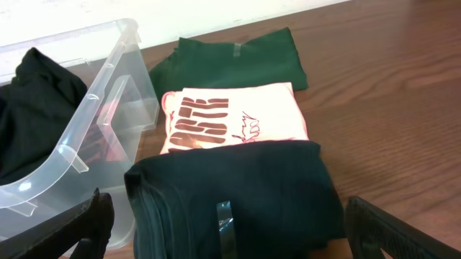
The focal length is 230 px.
Operator: how far in front of the tool tip is the dark folded garment at column 238, row 194, along the approach
1) 43mm 2) 64mm 3) 137mm 4) 94mm
Robot: 4) 94mm
Operator: For the dark folded garment at column 238, row 194, what's the left/right correction for the gripper? A rough figure will do.
Robot: Right 8mm
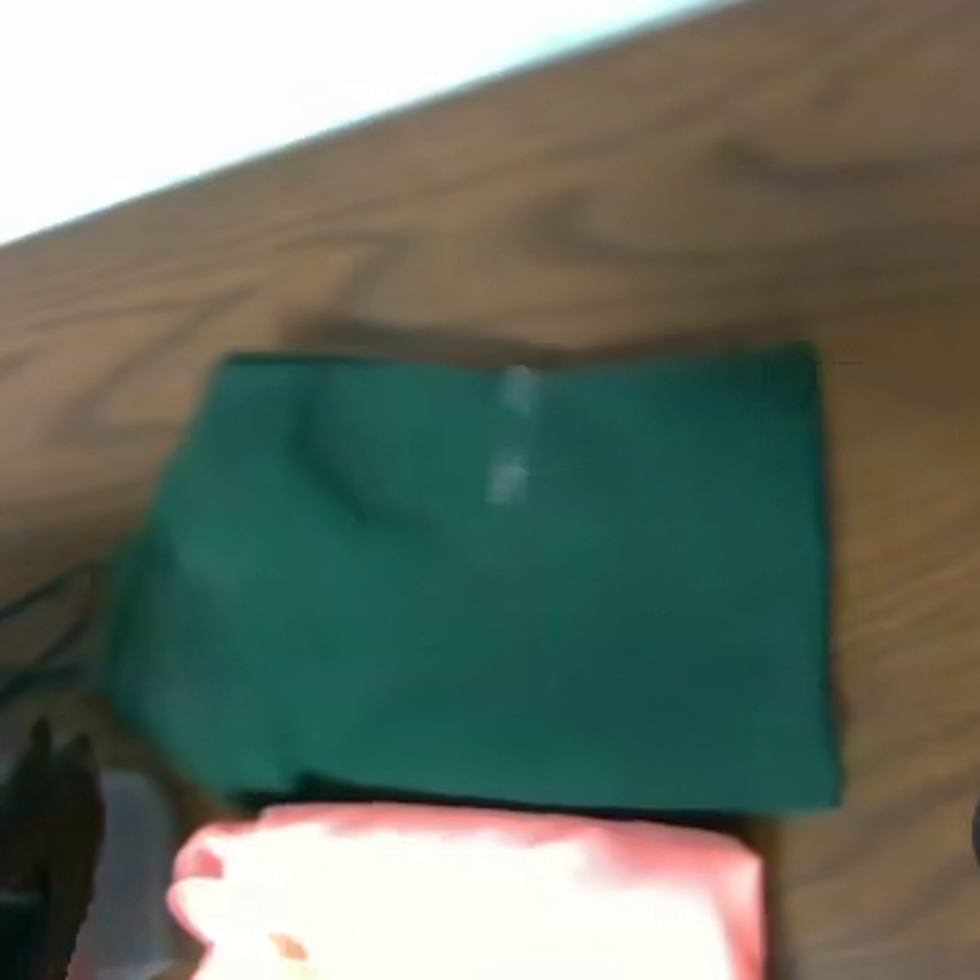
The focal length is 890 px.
Operator: how far in front of the tool tip is the green shirt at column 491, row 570, along the approach
1) 134mm 2) 276mm 3) 395mm 4) 192mm
Robot: 4) 192mm
Operator: For the green shirt, what's the left/right correction for the gripper? A rough figure will do.
Robot: Left 18mm
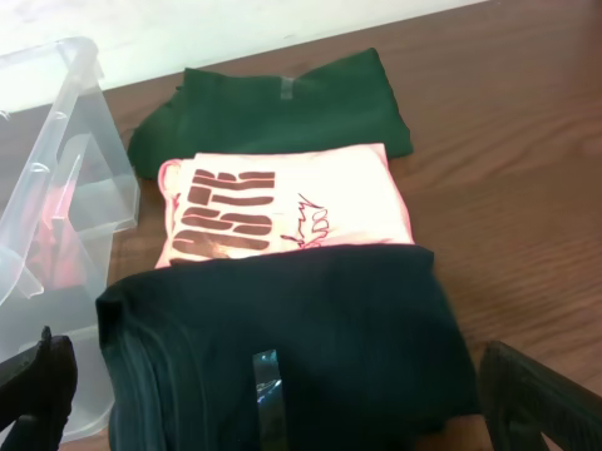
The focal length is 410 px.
Operator: how far in front of the tool tip is the dark navy folded garment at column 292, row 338, along the approach
1) 155mm 2) 93mm
Robot: 2) 93mm
Operator: For the dark navy folded garment, what's the left/right correction for the gripper? A rough figure will do.
Robot: Right 8mm
